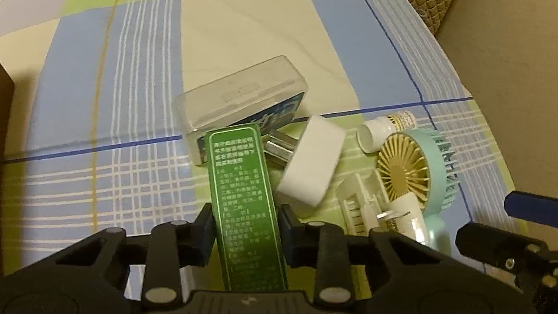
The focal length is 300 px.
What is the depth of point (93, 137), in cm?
21.3
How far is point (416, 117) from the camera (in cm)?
24.8
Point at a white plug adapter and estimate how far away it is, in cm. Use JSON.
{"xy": [311, 163], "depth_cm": 16.7}
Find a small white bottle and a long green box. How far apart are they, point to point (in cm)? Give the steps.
Small white bottle: pixel (385, 127), depth ~ 20.9 cm
Long green box: pixel (244, 199), depth ~ 13.4 cm
Gap across the image ~ 11.1 cm
Depth gap = 20.9 - 13.4 = 7.5 cm
Straight-line distance = sqrt(gap across the image**2 + depth gap**2) = sqrt(11.1**2 + 7.5**2) = 13.4 cm
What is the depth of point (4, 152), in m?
0.196
